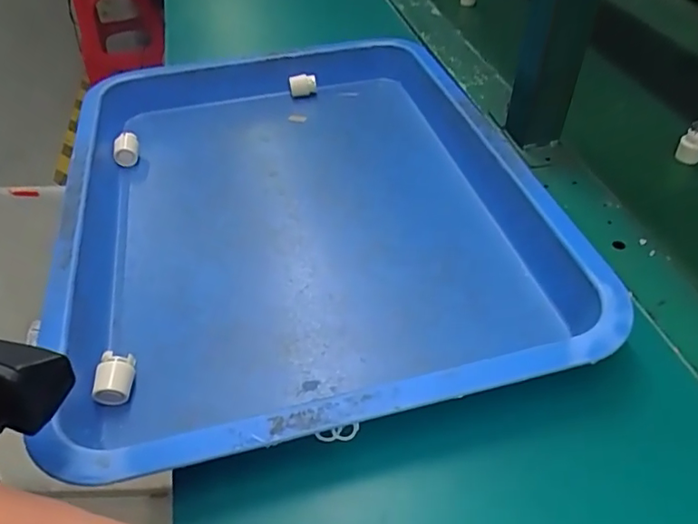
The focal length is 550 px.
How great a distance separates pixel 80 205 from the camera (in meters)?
0.414

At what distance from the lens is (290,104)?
0.575m

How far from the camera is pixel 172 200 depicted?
18.65 inches

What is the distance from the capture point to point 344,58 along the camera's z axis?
1.989 ft

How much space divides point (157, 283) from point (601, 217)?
0.342 metres

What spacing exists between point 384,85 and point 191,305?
345 mm

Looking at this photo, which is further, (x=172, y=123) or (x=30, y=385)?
(x=172, y=123)

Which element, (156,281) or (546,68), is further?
(546,68)

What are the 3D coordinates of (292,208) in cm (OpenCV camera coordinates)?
(-4.6, -4.3, 44.6)

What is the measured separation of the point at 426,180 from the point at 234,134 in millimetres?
200

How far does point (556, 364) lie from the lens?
0.962 feet

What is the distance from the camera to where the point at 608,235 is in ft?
1.377

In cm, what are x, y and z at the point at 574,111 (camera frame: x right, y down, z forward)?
(19.4, -12.9, 47.6)

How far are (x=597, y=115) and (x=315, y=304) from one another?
32.0 cm

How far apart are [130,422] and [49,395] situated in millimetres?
96

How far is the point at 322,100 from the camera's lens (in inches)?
22.52

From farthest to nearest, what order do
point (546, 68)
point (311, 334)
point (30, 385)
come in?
point (546, 68)
point (311, 334)
point (30, 385)

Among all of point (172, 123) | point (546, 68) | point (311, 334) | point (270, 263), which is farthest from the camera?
point (172, 123)

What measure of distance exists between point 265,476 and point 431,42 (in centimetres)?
59.1

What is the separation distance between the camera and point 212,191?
0.483 meters

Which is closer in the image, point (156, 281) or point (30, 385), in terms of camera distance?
point (30, 385)

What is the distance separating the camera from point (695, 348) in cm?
34.3

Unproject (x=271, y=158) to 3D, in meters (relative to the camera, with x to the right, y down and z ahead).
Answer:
(-0.070, -0.094, 0.502)
